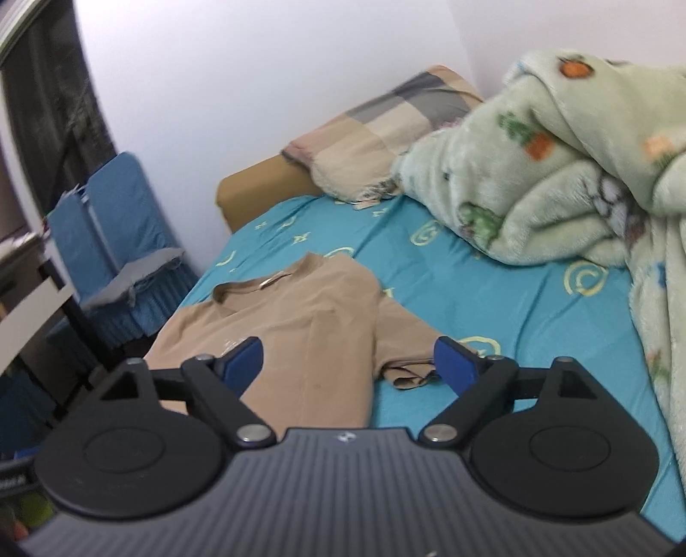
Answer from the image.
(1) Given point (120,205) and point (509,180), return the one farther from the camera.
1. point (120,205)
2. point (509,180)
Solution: 1
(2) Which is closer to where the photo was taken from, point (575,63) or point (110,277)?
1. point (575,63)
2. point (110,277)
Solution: 1
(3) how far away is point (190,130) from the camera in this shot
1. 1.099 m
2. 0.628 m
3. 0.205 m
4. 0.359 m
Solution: 1
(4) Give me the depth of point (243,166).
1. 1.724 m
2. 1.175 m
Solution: 2
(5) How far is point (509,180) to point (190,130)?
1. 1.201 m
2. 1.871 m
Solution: 1
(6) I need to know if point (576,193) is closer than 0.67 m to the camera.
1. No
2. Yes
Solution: 2
